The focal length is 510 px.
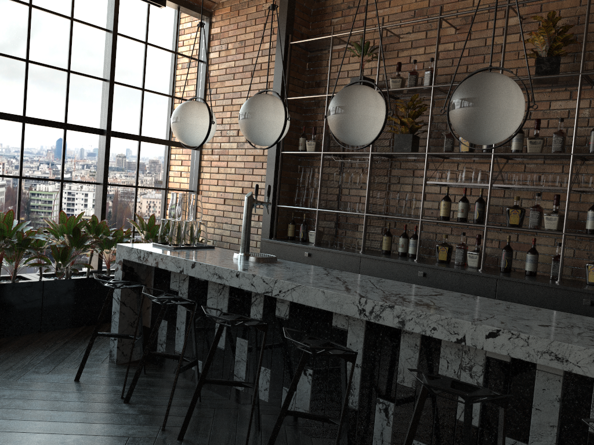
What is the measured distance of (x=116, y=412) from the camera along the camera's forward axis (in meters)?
3.04

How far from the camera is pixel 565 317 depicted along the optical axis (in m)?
2.39

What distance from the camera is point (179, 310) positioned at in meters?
3.70

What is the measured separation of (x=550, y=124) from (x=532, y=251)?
1.03 m

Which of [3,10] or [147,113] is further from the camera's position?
[147,113]

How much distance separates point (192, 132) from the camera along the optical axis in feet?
12.2

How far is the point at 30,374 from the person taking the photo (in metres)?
3.53

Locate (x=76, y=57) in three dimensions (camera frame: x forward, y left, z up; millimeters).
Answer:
(5083, 2175, 1636)

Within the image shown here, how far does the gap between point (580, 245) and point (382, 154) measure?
5.81 ft

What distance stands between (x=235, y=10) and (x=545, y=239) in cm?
416

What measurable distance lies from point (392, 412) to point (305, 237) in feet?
9.72

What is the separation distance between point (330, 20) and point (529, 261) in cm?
326

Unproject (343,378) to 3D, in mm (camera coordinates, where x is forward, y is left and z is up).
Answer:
(2475, -225, -752)

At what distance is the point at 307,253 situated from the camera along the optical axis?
503 centimetres

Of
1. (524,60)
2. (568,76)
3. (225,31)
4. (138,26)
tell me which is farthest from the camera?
(225,31)

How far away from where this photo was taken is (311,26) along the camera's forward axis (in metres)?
5.71

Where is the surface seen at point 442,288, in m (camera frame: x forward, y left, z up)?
(4.15, -1.18, -0.54)

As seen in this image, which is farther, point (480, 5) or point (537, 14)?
point (480, 5)

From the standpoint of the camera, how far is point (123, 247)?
12.5ft

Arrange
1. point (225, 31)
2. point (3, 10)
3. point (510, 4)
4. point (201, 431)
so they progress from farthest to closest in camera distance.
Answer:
point (225, 31) > point (3, 10) > point (510, 4) > point (201, 431)

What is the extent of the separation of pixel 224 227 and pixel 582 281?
3.68m

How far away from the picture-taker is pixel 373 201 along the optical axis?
486cm

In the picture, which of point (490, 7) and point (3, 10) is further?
point (3, 10)
